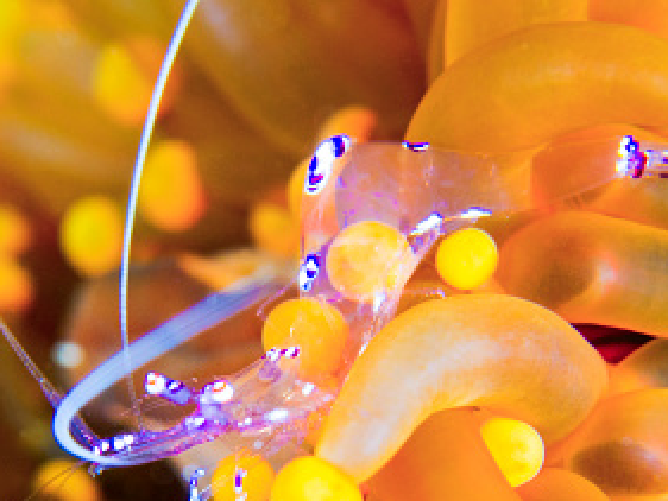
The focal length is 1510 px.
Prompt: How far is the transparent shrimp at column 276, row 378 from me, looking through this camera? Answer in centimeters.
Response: Maybe 4.5 centimeters.

